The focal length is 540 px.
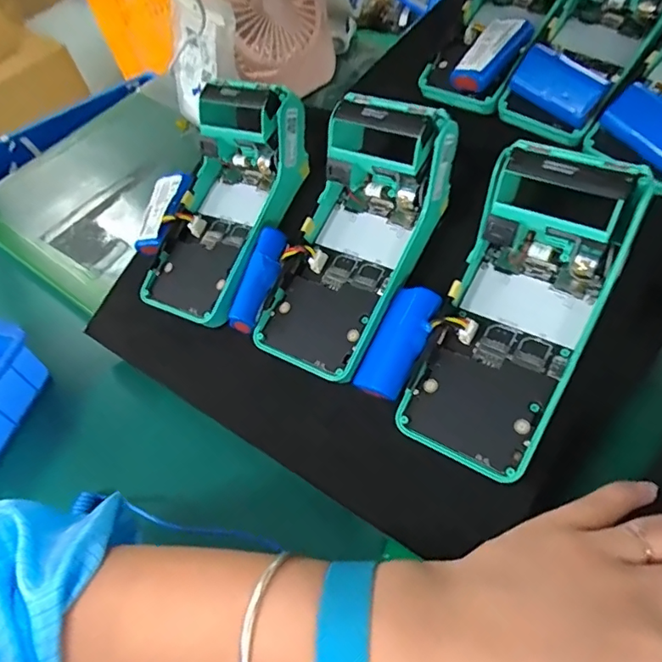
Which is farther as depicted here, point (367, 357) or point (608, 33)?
point (608, 33)

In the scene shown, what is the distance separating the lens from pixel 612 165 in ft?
0.85

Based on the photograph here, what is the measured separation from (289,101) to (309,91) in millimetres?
244

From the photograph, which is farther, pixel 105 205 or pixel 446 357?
pixel 105 205

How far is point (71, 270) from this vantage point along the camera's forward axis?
0.47 metres

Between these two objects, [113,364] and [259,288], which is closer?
[259,288]

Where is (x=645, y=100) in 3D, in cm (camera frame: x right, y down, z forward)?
(22.1, -16.2, 37.7)

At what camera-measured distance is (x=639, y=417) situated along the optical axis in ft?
1.09

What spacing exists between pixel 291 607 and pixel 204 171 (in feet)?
1.01

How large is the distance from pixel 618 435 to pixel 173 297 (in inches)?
12.22

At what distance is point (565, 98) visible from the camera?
0.40m

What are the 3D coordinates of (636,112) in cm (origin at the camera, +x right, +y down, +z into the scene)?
(21.6, -15.4, 37.9)

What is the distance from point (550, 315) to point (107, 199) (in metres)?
0.41

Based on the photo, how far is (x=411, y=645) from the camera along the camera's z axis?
0.669ft

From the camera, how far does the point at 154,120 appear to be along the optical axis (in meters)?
0.66

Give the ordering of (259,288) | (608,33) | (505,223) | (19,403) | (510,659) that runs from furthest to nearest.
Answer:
1. (608,33)
2. (19,403)
3. (259,288)
4. (505,223)
5. (510,659)

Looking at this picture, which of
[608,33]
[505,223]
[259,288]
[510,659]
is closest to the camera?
[510,659]

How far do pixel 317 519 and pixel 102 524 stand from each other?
12.2cm

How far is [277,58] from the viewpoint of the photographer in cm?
55.2

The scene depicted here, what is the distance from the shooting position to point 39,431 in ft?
1.31

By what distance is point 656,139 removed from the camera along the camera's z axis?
1.222 feet

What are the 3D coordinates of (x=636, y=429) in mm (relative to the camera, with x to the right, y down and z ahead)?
(187, 60, 329)

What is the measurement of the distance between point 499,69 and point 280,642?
1.388 ft
